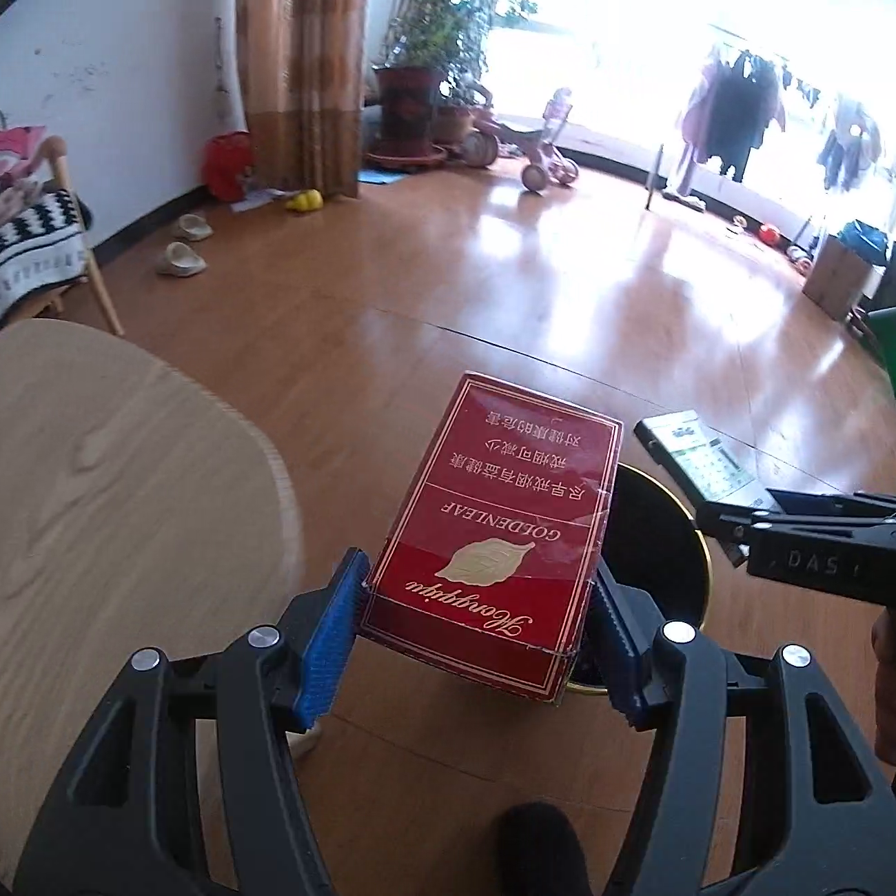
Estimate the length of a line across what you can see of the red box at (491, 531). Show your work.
True size ≈ 5.3 cm
Edges: (405, 501), (594, 567)
Apparent size = √((594 − 405)² + (567 − 501)²) = 200 px
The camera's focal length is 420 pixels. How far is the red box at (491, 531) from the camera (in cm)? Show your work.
Distance = focal length × true size / apparent size = 420 × 5.3 / 200 = 11.1 cm
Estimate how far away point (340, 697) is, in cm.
46.4
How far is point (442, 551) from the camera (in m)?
0.11
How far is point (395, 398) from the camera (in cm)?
80.4
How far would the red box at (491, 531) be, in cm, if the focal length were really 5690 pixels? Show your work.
Distance = focal length × true size / apparent size = 5690 × 5.3 / 200 = 150.8 cm
